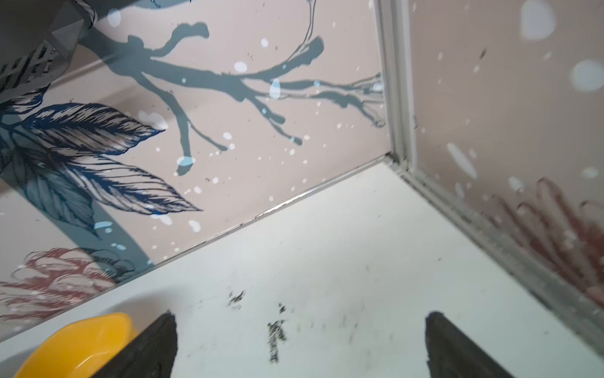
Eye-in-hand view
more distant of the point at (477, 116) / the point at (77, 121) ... the point at (77, 121)
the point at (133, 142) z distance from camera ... 416 millimetres
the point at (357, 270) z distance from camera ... 356 millimetres
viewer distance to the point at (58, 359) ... 359 millimetres
